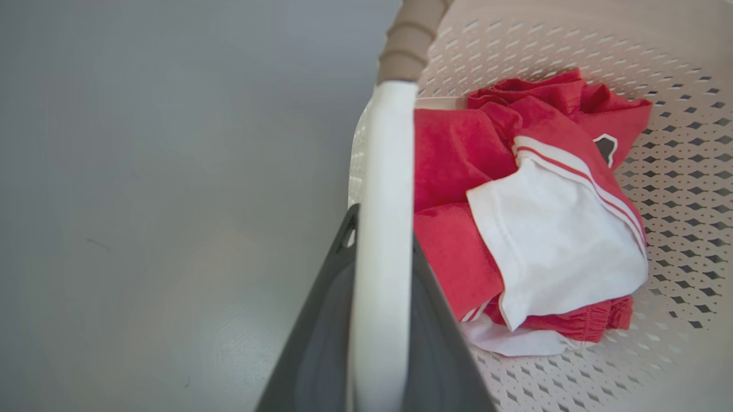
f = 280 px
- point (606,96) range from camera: 7.5 in.
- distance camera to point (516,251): 6.4 in.
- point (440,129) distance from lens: 6.4 in.
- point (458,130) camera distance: 6.5 in.
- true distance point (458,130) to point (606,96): 4.8 in.
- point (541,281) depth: 6.7 in.
